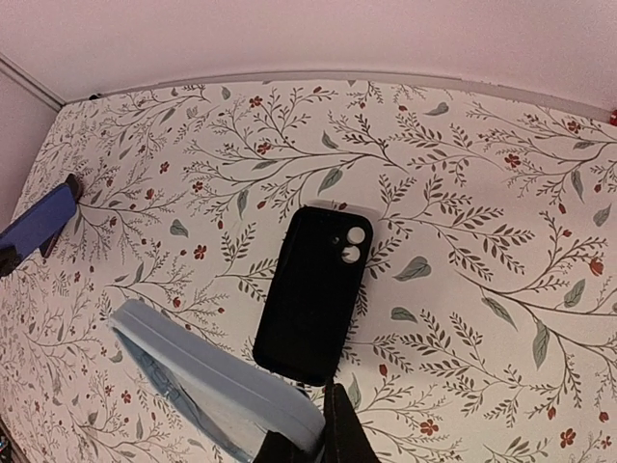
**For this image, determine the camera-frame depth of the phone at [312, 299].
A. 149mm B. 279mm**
B

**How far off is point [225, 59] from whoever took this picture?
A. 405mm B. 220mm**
A

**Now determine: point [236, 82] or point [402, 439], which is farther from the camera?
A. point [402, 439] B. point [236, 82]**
B

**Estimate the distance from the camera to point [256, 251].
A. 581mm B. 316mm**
B

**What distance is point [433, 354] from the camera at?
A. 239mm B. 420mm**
A

